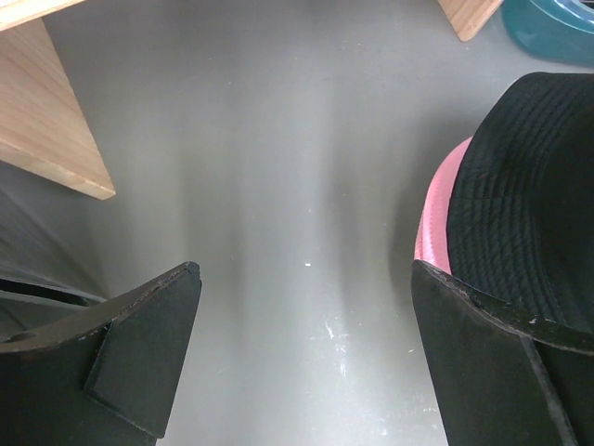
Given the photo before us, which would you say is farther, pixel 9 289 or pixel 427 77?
pixel 427 77

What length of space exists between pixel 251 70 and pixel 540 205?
27.8 cm

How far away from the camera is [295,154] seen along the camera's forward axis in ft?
1.127

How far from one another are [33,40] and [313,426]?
0.408 meters

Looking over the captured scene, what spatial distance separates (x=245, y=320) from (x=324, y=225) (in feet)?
0.362

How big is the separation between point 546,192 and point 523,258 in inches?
1.45

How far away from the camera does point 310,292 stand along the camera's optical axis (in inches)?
12.85

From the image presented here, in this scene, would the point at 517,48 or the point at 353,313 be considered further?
the point at 517,48

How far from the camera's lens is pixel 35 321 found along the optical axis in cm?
30.2

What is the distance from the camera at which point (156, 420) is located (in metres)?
0.108

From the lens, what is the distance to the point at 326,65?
1.173 ft

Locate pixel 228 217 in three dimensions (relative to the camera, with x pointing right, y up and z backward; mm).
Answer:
(-67, 5, -332)

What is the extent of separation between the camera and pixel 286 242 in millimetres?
332

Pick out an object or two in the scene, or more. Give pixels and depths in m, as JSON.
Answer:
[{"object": "black hat", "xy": [529, 195], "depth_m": 0.199}]

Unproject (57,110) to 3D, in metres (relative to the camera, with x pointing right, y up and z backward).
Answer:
(-0.195, 0.090, -0.286)

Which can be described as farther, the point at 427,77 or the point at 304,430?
the point at 427,77

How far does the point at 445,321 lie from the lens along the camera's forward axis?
111 millimetres

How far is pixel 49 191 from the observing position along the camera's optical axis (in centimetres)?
32.8
